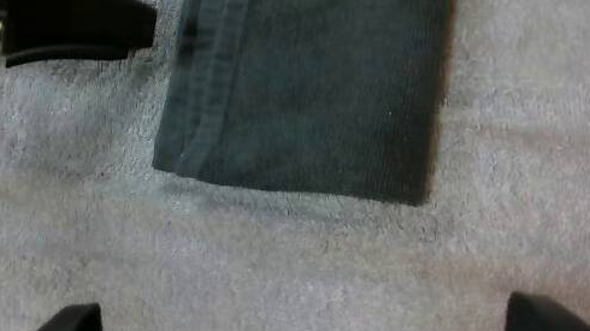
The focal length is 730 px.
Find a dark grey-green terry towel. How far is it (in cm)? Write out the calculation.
Position in the image: (305, 87)
Edges: (180, 31), (442, 61)
Size in pixels = √((442 - 180)² + (61 - 31)²) = 264 px
Actual size ≈ 14.0 cm
Depth = focal length · actual size / size in pixels = 730 · 14.0 / 264 = 38.7 cm
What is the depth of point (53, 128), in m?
0.424
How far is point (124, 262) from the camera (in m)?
0.390
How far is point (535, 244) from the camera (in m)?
0.322
